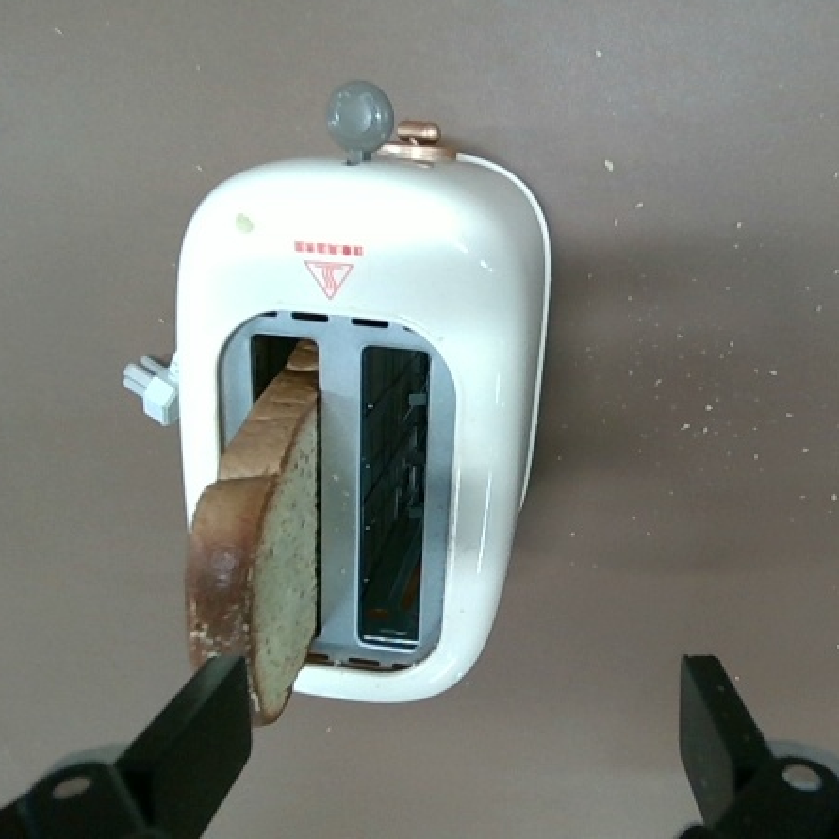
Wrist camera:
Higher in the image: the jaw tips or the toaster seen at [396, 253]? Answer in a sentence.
In the image, the toaster seen at [396, 253] appears higher than the jaw tips.

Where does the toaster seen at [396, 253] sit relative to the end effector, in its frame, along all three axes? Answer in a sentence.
Measured from the fingertips in the gripper frame, the toaster seen at [396, 253] lies 2.9 centimeters to the left, 10.2 centimeters up and 9.0 centimeters forward.

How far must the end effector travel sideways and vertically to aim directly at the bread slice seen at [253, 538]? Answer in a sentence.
Lining up the fingers on the bread slice seen at [253, 538] means moving them 6.6 centimeters to the left and 1.5 centimeters up.

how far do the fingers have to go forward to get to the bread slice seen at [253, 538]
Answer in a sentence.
The along-axis distance from the fingertips to the bread slice seen at [253, 538] works out to 5.2 centimeters.

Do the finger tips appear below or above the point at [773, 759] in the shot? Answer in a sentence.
In the shot, the finger tips are above the point at [773, 759].

